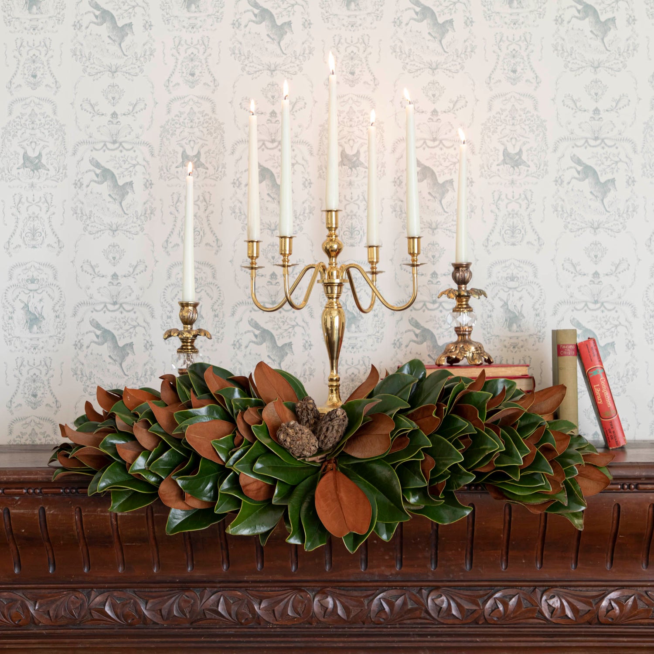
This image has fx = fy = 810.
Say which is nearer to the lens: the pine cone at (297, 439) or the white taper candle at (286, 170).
The pine cone is in front.
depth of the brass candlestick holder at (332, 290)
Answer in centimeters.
Maybe 150.3 centimeters.
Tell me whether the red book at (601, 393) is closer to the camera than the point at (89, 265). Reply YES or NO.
YES
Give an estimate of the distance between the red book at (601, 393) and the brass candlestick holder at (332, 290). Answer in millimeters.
approx 522 millimeters
